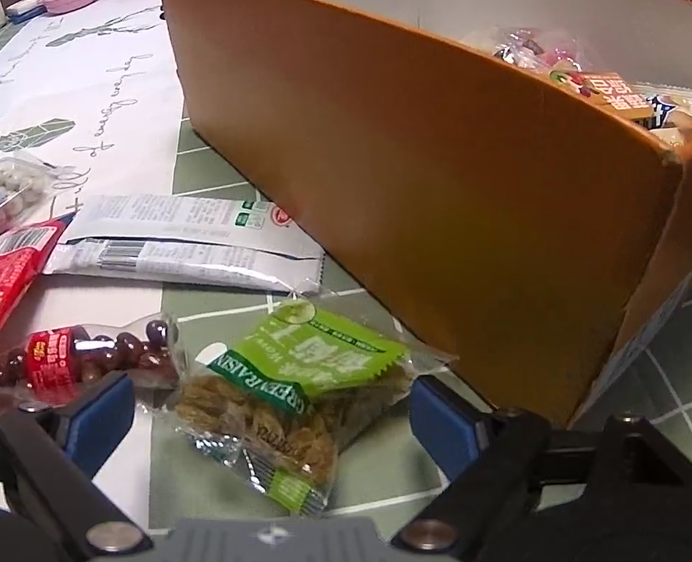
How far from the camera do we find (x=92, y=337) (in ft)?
0.610

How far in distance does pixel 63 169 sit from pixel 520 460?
0.331 m

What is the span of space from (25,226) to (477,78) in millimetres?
252

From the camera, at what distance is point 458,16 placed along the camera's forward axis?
37.3cm

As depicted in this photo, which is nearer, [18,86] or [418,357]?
[418,357]

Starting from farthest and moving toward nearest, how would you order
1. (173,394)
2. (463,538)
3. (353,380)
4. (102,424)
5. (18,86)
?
(18,86) > (173,394) > (353,380) > (102,424) > (463,538)

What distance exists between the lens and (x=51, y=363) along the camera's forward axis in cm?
17.2

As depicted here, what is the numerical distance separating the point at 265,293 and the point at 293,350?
0.200 ft

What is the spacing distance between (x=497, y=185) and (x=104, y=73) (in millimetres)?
439

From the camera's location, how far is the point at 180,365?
0.195 meters

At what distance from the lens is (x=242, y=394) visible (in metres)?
0.163

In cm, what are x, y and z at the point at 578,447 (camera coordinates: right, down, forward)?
(4.4, 3.1, 9.1)

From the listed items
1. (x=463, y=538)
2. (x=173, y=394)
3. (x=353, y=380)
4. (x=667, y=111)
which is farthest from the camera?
(x=667, y=111)

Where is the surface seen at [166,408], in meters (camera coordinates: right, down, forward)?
(-0.066, 0.049, 0.191)

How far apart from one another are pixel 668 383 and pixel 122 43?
570 millimetres

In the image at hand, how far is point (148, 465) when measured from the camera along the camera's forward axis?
0.174 m

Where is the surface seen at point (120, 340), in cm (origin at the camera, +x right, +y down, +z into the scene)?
(-8.3, 2.3, 18.7)

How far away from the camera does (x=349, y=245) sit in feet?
0.736

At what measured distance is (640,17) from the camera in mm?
252

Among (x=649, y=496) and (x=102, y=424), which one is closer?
(x=649, y=496)

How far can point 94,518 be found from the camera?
0.058m

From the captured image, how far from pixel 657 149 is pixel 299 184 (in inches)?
6.67

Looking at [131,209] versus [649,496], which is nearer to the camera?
[649,496]
